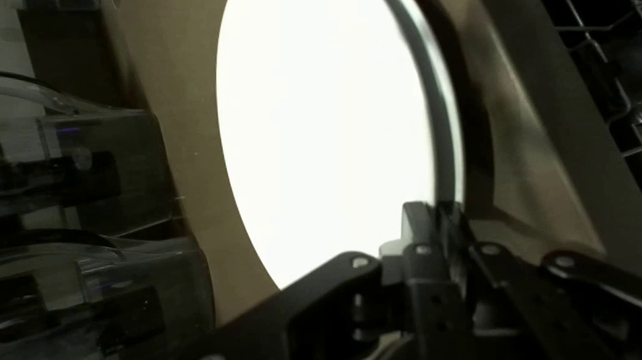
the point at 405,257-the point at 171,139 closer to camera ... the point at 405,257
the point at 156,10 minus the point at 327,140 depth ... 25.8cm
closer to camera (the point at 270,71 vs the point at 200,108) ... the point at 270,71
distance the point at 156,10 to the point at 327,140 ... 34.8cm
3D dist the point at 405,257 to the point at 270,71 ... 16.4cm
